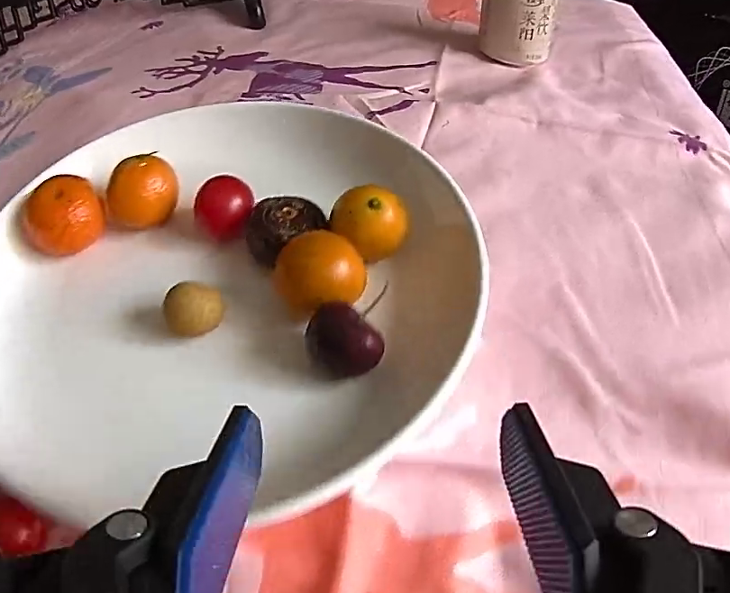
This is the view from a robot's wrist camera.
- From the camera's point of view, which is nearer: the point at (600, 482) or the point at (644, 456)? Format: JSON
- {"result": "point at (600, 482)"}
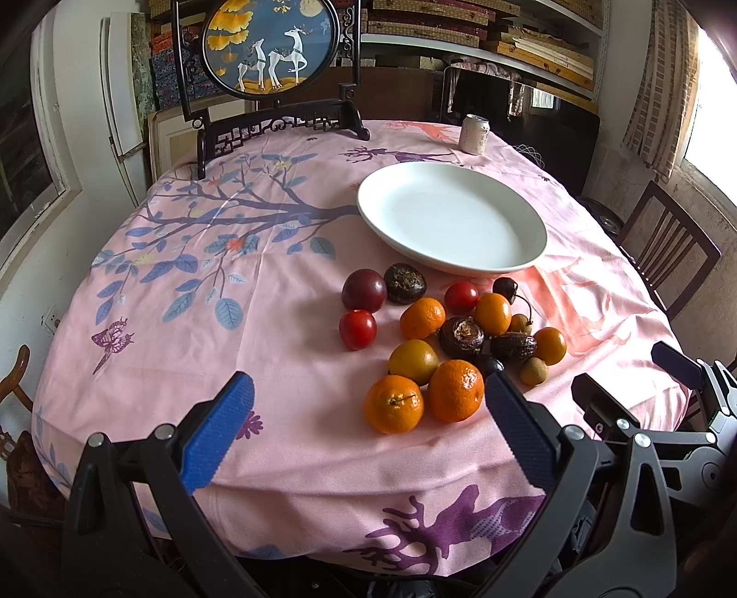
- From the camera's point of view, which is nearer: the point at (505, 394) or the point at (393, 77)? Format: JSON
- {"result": "point at (505, 394)"}
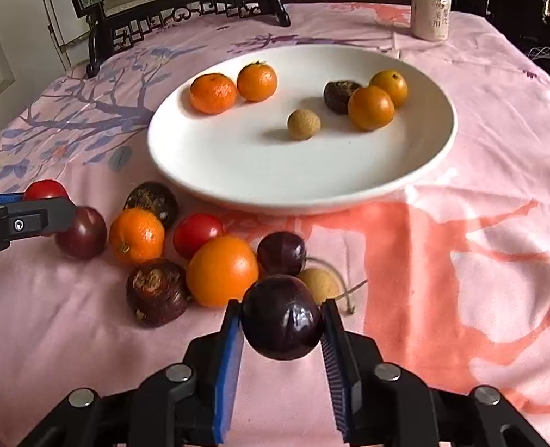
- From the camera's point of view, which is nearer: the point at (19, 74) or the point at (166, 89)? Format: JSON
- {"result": "point at (166, 89)"}
